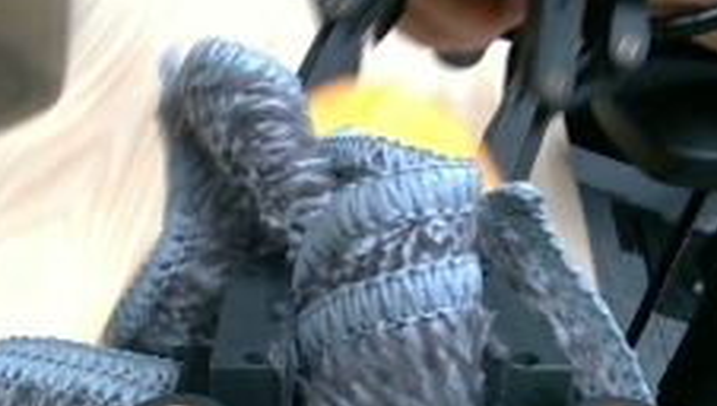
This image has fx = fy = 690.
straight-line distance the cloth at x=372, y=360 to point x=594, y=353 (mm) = 38
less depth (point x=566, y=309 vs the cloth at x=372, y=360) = cloth at x=372, y=360
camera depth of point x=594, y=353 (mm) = 98
